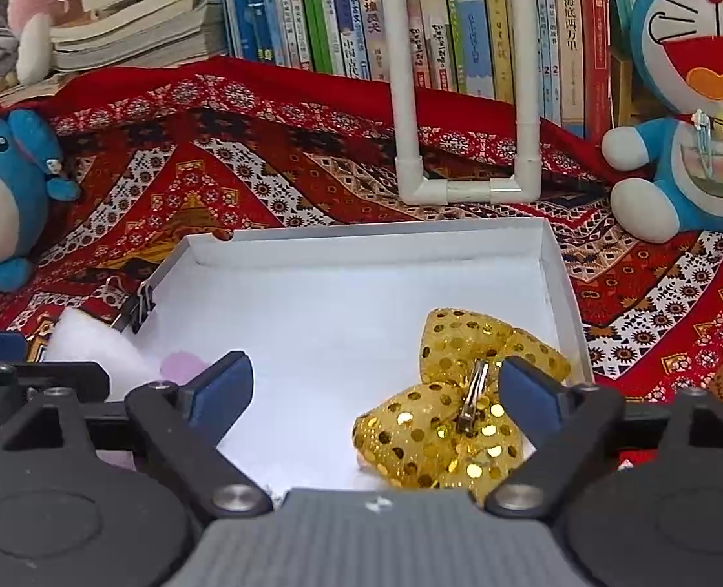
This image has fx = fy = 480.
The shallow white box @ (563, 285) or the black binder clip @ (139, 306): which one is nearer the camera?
The shallow white box.
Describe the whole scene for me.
An open gripper is over a shallow white box that holds a shiny gold bow and some soft-looking white and purple material. The box rests on a red patterned cloth, with plush toys on both sides. Behind it are a row of books and a white pipe frame.
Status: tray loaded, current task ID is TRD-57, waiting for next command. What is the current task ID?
TRD-57
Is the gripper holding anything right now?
No, the gripper's jaws are open with nothing held between them.
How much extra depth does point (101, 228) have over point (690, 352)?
Approx. 9.3 inches.
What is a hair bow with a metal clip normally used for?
Decorating and holding hair
